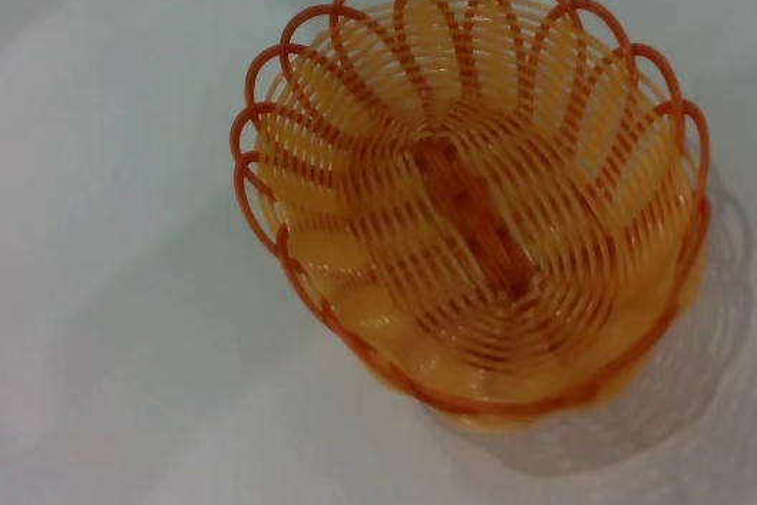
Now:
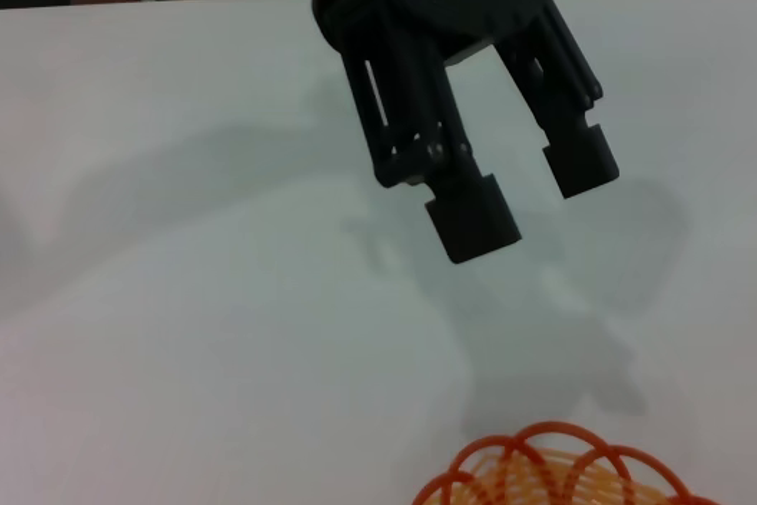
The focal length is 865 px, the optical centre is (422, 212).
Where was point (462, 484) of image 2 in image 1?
[299, 55]
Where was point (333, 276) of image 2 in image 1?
[194, 1]
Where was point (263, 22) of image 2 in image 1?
out of view
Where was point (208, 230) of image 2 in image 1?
[73, 9]
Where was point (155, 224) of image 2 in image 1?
[24, 23]
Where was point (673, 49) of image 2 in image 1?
out of view
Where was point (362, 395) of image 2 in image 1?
[244, 74]
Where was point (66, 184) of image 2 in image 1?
out of view
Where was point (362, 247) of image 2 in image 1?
out of view
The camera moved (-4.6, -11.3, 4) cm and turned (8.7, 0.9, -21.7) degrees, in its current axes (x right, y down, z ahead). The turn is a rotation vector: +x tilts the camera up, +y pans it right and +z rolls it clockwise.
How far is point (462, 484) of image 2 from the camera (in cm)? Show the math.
In image 1: (299, 55)
Lens distortion: small
Corrected for the turn = (299, 55) rotated by (-8.7, -0.9, 21.7) degrees = (329, 149)
Shift in y = 149 - 484 = -335 px
Pixels from centre = 149 - 212 = -63 px
Depth = (focal length * move down - pixels from centre * move ahead) / shift = (865 * (-11.3) - (-63) * 4) / (-335) = (-9774.5 - (-252)) / (-335) = -9522.5 / (-335) = 28.4 cm
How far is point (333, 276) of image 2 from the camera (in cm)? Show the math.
In image 1: (194, 1)
Lens distortion: small
Corrected for the turn = (194, 1) rotated by (-8.7, -0.9, 21.7) degrees = (255, 64)
Shift in y = 64 - 276 = -212 px
Pixels from centre = 64 - 212 = -148 px
Depth = (focal length * move down - pixels from centre * move ahead) / shift = (865 * (-11.3) - (-148) * 4) / (-212) = (-9774.5 - (-592)) / (-212) = -9182.5 / (-212) = 43.3 cm
